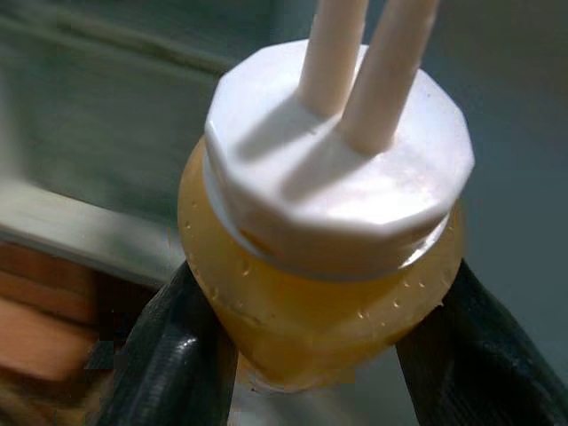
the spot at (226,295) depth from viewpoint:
6.0 centimetres.
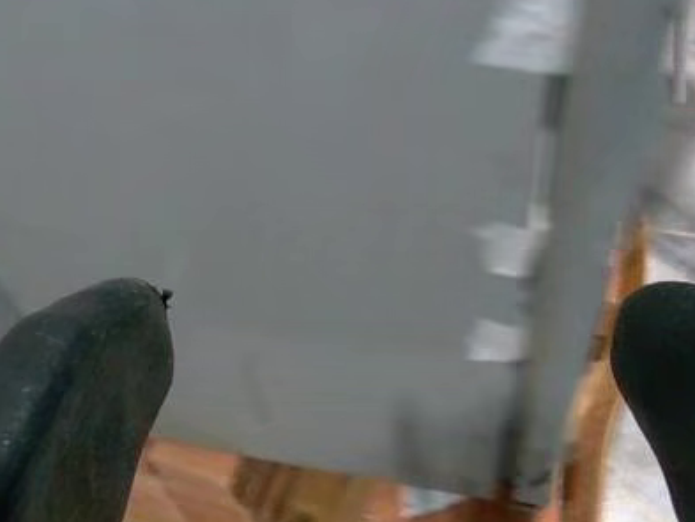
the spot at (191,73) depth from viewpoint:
34.5 centimetres.
